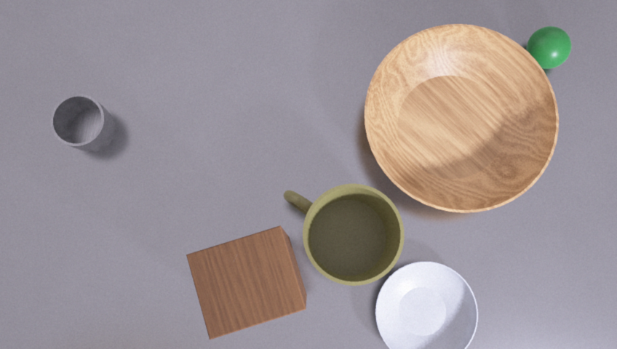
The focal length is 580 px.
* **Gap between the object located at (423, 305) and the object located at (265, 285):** 67 mm
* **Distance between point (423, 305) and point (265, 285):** 233 mm
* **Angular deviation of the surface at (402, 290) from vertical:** 69°
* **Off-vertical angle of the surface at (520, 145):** 49°
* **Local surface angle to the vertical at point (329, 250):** 90°
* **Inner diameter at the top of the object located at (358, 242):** 83 mm
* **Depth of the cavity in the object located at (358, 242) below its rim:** 69 mm
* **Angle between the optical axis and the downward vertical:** 9°
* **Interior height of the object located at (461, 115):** 43 mm
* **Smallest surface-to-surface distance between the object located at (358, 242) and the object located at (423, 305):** 11 mm
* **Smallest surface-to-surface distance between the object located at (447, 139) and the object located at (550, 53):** 21 mm
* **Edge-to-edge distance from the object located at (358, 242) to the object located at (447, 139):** 19 mm
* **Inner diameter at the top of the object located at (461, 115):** 181 mm
